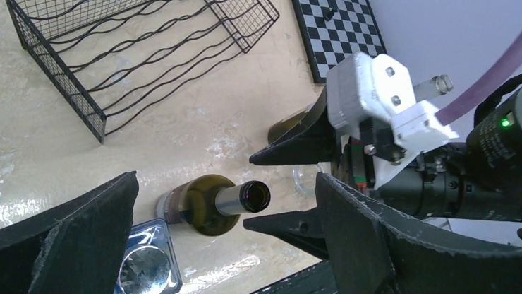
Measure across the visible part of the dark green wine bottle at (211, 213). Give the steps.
Real size ≈ 7.0 cm
Edge pixels: (208, 235), (217, 174)
Apparent size = sqrt((217 - 208)^2 + (235 - 174)^2) = 62 px
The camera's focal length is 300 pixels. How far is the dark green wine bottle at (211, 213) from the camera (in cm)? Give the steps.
Depth = focal length * real size / apparent size = 300 * 7.0 / 62 = 33.9 cm
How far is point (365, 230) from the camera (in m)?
0.092
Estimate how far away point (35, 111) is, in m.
0.468
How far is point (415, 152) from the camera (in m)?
0.148
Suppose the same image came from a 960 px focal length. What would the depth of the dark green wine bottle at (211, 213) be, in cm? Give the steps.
Depth = focal length * real size / apparent size = 960 * 7.0 / 62 = 108.4 cm
